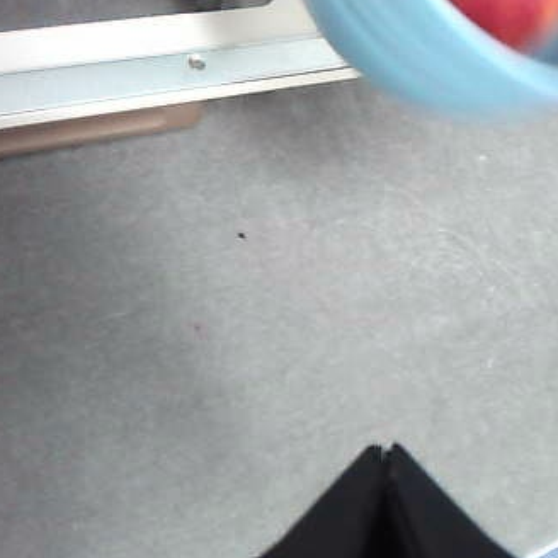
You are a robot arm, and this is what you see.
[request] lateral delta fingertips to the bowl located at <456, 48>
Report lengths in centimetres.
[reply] 1.9 cm to the right
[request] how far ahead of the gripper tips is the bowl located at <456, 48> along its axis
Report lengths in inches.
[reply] roughly 4.9 in
